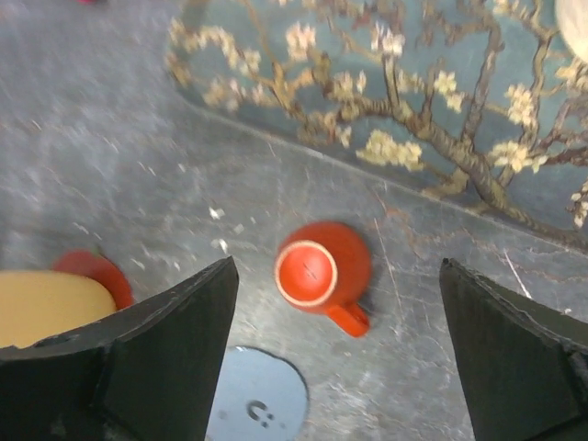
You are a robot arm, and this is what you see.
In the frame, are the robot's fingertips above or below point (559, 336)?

Above.

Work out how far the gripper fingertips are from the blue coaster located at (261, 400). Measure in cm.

19.1 cm.

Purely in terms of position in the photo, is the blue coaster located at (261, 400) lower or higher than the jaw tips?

Lower.

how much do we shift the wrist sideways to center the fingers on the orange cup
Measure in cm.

0.9 cm left.

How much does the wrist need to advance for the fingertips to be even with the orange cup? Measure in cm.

4.7 cm.

